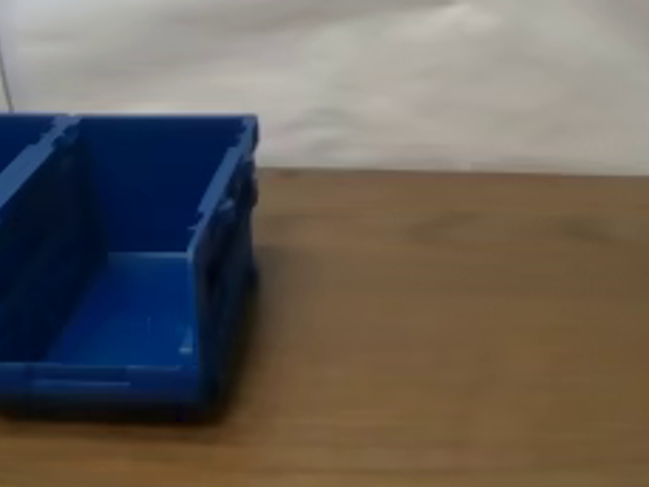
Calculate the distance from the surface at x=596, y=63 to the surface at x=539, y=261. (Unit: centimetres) About 15 centimetres
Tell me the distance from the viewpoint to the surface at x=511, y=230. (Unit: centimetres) About 54 centimetres
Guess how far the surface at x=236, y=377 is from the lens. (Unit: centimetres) About 42 centimetres
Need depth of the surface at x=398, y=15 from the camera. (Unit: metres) About 0.57 metres
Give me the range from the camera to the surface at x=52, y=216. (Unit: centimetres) About 44 centimetres
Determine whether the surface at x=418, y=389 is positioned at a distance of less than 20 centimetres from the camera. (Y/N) N
